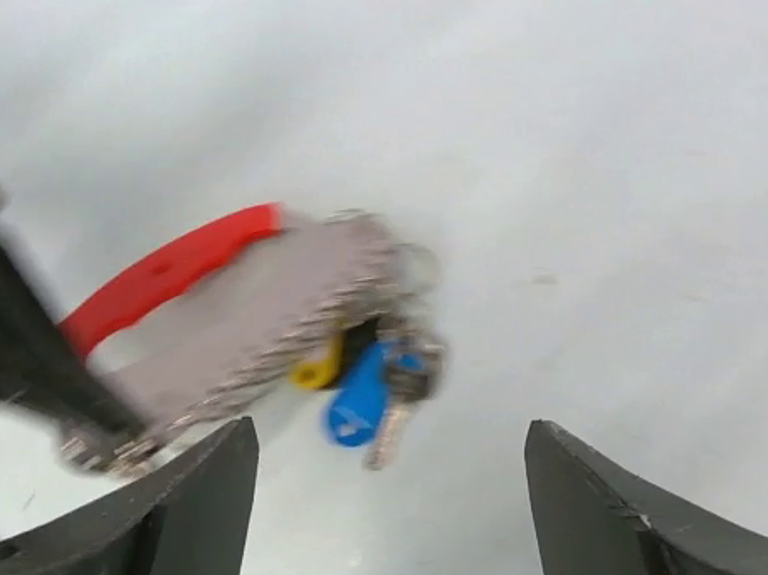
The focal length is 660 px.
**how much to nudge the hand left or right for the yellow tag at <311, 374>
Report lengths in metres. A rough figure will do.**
0.03m left.

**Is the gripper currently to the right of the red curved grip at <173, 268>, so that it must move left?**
Yes.

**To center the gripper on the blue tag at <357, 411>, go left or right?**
Left.

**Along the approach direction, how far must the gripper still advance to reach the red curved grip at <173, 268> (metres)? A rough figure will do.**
About 0.12m.

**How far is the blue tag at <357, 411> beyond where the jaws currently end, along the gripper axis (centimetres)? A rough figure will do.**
About 7cm.

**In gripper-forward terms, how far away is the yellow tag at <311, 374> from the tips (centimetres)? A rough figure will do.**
About 8cm.

